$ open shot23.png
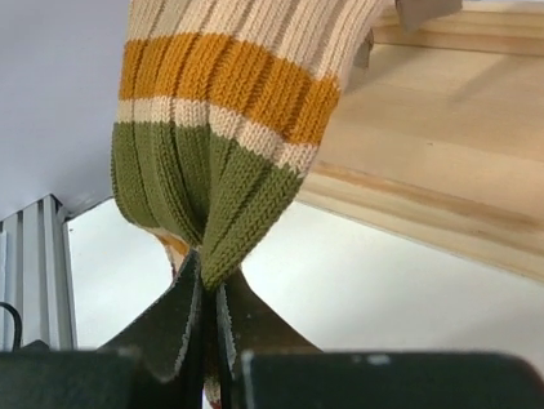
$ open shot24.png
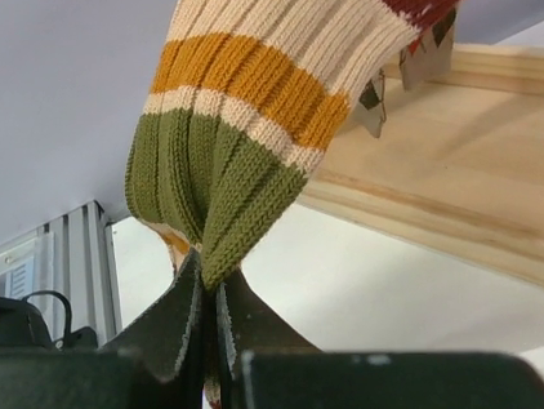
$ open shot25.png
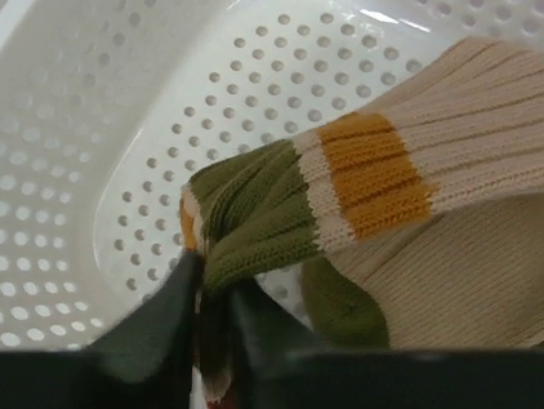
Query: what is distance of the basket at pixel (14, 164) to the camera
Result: 206 millimetres
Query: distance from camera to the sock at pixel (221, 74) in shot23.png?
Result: 115 millimetres
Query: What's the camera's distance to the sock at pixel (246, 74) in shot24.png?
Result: 114 millimetres
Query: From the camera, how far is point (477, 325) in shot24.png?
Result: 406 millimetres
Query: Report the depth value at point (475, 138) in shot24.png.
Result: 534 millimetres
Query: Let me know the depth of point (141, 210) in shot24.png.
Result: 142 millimetres
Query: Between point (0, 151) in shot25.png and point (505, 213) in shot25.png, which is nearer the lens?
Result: point (505, 213) in shot25.png
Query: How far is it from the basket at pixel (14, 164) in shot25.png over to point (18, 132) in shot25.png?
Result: 15 millimetres
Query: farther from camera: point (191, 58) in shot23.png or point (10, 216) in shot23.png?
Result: point (10, 216) in shot23.png
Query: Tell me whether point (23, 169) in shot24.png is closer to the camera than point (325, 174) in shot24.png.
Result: no
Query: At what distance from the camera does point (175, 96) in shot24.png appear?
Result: 124 millimetres
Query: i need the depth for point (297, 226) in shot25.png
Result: 116 millimetres
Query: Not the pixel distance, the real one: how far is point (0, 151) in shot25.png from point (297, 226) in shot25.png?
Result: 146 millimetres
